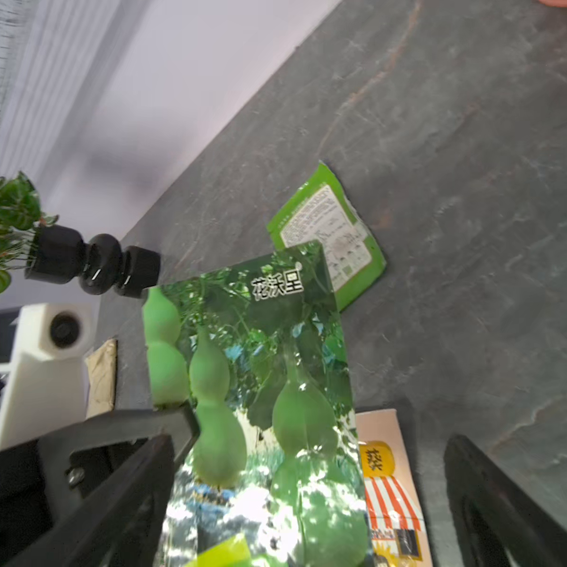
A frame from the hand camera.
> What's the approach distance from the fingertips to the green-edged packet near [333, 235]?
It's 0.239 metres.
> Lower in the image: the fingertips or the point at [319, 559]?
In the image, the point at [319, 559] appears lower than the fingertips.
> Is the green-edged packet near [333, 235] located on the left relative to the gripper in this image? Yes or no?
no
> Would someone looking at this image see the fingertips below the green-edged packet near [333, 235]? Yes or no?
Yes.
